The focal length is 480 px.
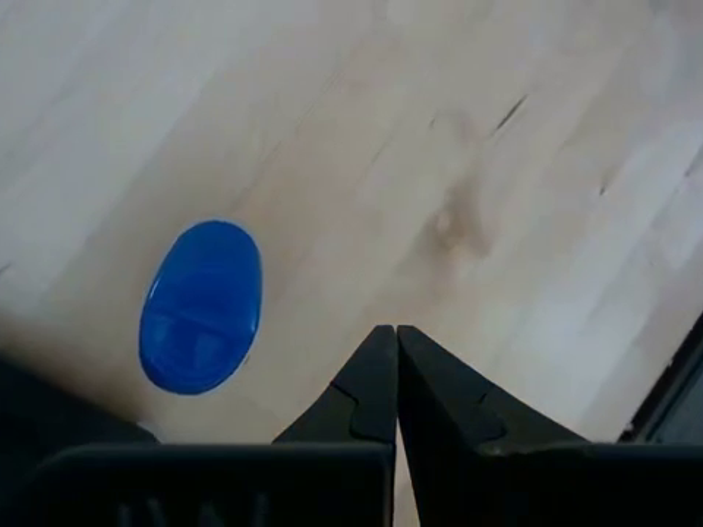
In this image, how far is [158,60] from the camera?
0.787 ft

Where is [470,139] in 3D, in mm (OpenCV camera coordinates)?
(76, -80, 306)

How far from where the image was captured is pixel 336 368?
1.006ft

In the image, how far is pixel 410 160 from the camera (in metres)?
0.296

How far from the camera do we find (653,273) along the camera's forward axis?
0.383 metres

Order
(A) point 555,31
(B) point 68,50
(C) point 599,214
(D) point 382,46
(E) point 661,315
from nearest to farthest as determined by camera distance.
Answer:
(B) point 68,50, (D) point 382,46, (A) point 555,31, (C) point 599,214, (E) point 661,315

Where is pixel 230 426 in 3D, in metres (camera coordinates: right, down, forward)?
(-0.075, 0.101, 0.290)

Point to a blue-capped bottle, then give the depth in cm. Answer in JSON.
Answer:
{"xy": [201, 306], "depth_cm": 18.6}

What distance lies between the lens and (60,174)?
0.235 m

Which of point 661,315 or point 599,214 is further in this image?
point 661,315

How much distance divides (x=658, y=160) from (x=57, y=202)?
401 mm

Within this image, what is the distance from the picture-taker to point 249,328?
0.193m

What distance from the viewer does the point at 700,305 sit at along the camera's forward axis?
1.307 ft

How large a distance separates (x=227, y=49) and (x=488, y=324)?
9.57 inches

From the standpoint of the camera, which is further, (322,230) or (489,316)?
(489,316)

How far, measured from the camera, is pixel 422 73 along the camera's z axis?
28.7cm

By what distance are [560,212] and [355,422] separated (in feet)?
1.051

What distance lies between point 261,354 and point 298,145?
0.415 feet
